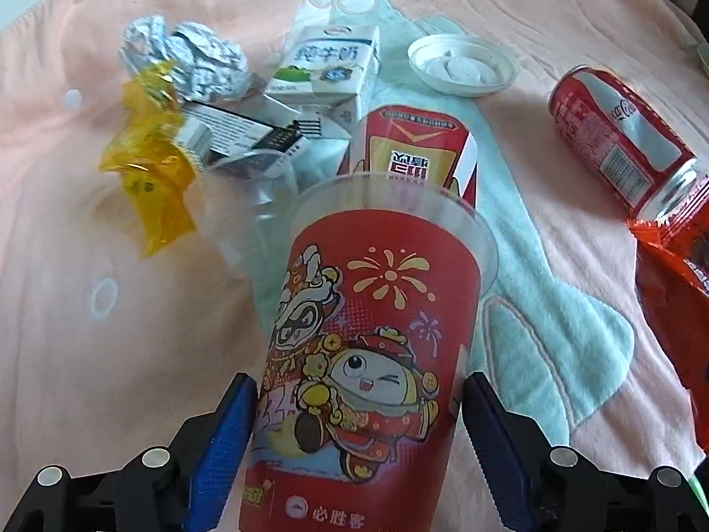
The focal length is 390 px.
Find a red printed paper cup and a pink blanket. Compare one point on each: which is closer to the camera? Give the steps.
Red printed paper cup: at (370, 346), depth ≈ 10.1 cm
Pink blanket: at (42, 377), depth ≈ 18.7 cm
Comparison: 10.1 < 18.7
Closer: red printed paper cup
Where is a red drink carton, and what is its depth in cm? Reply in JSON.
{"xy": [415, 150], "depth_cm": 16.0}
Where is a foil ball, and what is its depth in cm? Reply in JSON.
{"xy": [187, 55], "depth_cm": 21.6}
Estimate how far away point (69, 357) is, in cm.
19.4
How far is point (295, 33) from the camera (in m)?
0.340
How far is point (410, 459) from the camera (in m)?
0.092
